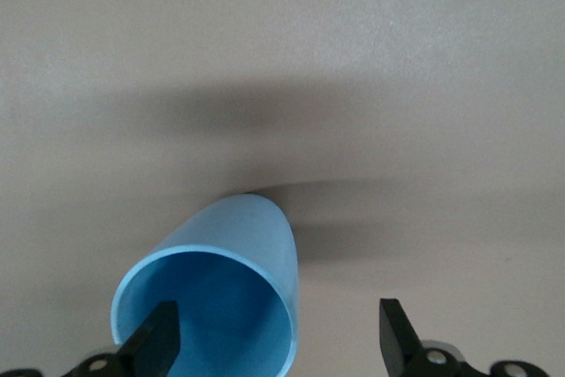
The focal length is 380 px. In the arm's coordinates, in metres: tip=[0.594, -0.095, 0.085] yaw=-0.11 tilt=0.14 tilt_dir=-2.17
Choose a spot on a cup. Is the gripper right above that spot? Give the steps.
Cup: at (227, 266)
Spot straight below the gripper: (295, 229)
Offset right in the picture: about -0.044 m
Offset up in the picture: about -0.021 m
Picture right, in the arm's axes = (cos(yaw), sin(yaw)) = (cos(-0.11), sin(-0.11)) = (0.994, -0.110)
Picture up, in the arm's axes = (-sin(yaw), cos(yaw)) = (0.110, 0.994)
Move = offset right * picture right + offset up * picture up = -0.044 * (0.994, -0.110) + (-0.021) * (0.110, 0.994) = (-0.046, -0.016) m
Target = tip + move = (0.594, -0.095) + (-0.046, -0.016) = (0.548, -0.111) m
Length of the move = sqrt((-0.046)^2 + (-0.016)^2) = 0.049 m
Lined up (within 0.02 m)? 0.049 >= 0.02, so no
